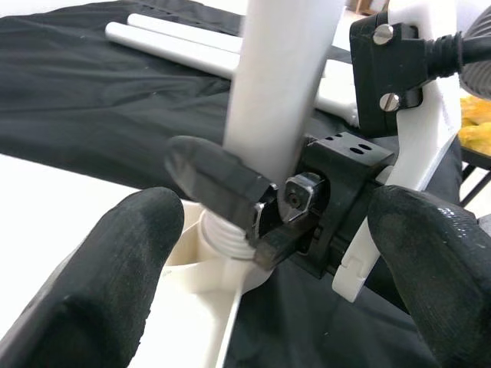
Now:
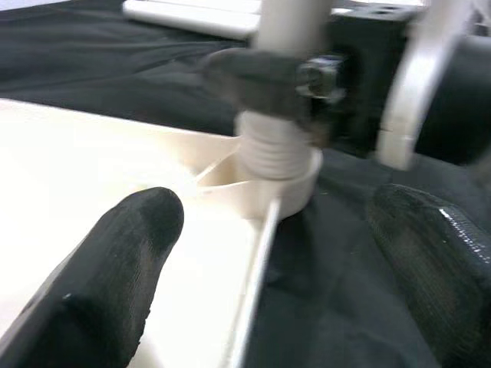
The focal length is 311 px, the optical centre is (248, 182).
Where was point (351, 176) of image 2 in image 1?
hidden
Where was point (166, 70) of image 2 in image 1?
[145, 105]
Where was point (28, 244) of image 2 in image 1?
out of view
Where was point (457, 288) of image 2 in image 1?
on the gripper
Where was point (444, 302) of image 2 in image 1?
on the gripper
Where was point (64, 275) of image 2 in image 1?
on the gripper
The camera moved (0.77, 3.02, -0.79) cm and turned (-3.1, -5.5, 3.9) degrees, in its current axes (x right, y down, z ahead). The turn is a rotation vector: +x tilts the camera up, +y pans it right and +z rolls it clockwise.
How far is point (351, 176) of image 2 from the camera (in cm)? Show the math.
Match in image 1: hidden, so can't triangulate
Depth by eye: about 23.2 cm
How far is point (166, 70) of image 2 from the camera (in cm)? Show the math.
Match in image 1: (145, 105)
Lens distortion: small
Without the rotation = (145, 105) rotated by (3.1, 5.5, -3.9) degrees = (171, 95)
Shift in y = 95 - 70 = 25 px
Pixels from centre = 95 - 182 = -87 px
Depth = (focal length * move down - pixels from centre * move ahead) / shift = (311 * 3.02 - (-87) * (-0.79)) / 25 = (939.22 - 68.73) / 25 = 870.49 / 25 = 34.8 cm
